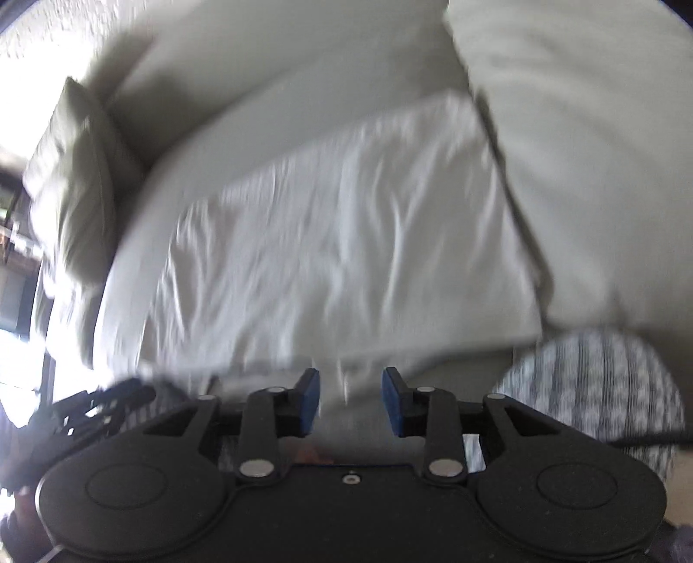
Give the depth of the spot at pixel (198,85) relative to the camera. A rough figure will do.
53 cm
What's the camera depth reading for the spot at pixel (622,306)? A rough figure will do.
14 cm
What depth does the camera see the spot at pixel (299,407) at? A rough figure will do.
9 cm
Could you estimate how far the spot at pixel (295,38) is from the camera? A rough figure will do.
43 cm
